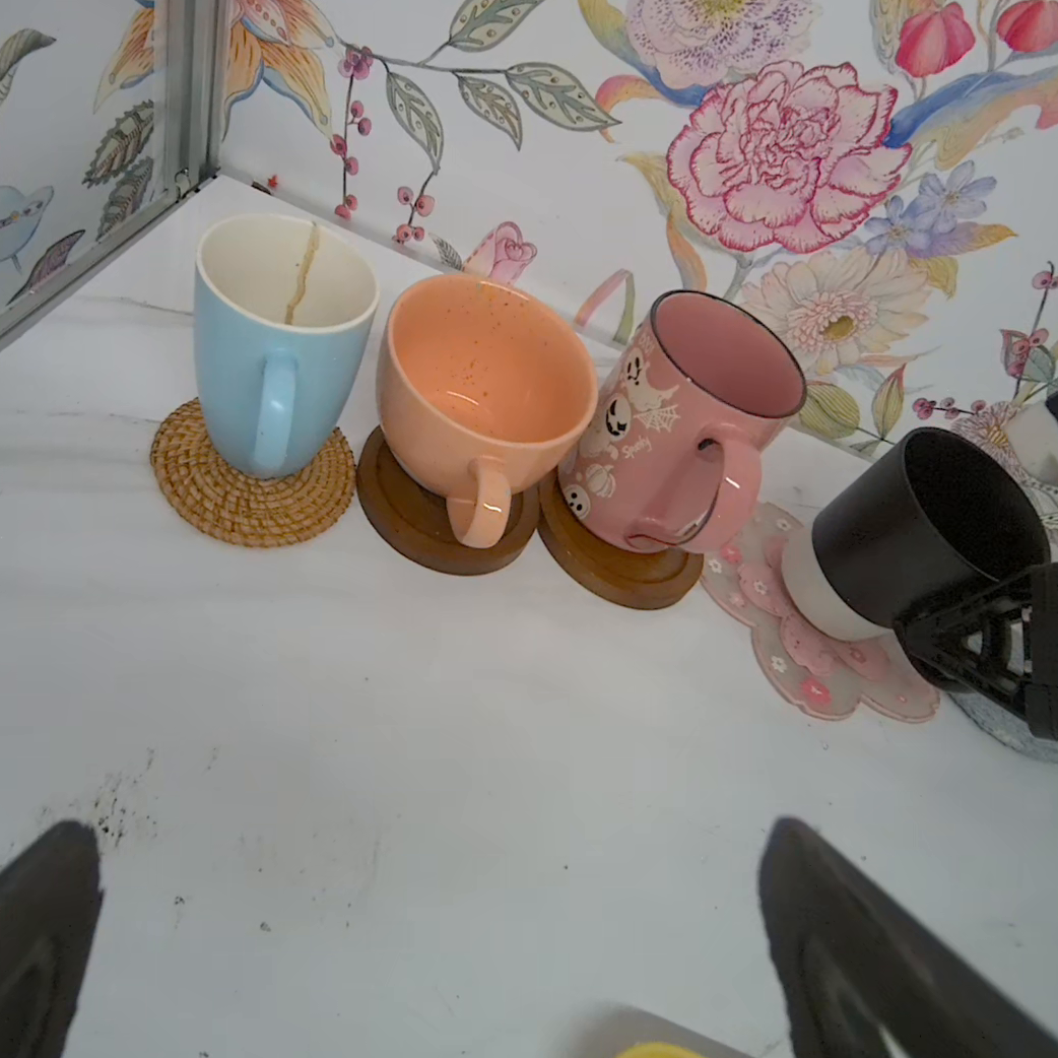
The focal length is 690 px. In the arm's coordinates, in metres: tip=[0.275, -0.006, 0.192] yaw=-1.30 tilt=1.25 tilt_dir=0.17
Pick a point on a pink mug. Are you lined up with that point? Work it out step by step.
Pink mug: pixel (678, 428)
Spot straight below the gripper: (264, 1057)
Error right in the picture ≈ 0.155 m
Error up in the picture ≈ 0.217 m
Picture right, in the arm's axes = (cos(yaw), sin(yaw)) = (cos(-1.30), sin(-1.30)) = (0.267, -0.964)
Picture up, in the arm's axes = (-sin(yaw), cos(yaw)) = (0.964, 0.267)
Move = error right × picture right + error up × picture up = 0.155 × (0.267, -0.964) + 0.217 × (0.964, 0.267) = (0.251, -0.091) m
Target = tip + move = (0.275, -0.006) + (0.251, -0.091) = (0.526, -0.097) m
Length of the move = √(0.251² + (-0.091)²) = 0.267 m
Lined up (within 0.02 m)? 0.267 ≥ 0.02, so no
